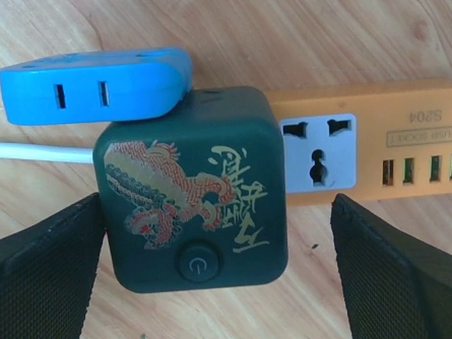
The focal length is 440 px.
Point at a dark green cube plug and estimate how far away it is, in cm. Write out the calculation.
Pixel: (189, 165)
Edge pixels: (101, 197), (285, 182)
Size in the image = sqrt((285 - 101)**2 + (197 - 182)**2) = 185 px
Actual size ~ 5.5 cm
Depth = focal length * actual size / size in the image = 440 * 5.5 / 185 = 13.1 cm
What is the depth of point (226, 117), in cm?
13.0
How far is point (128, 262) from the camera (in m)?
0.136
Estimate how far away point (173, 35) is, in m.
0.205
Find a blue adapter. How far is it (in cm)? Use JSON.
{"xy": [120, 84], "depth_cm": 12.5}
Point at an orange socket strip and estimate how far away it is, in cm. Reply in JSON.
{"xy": [410, 125], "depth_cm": 19.2}
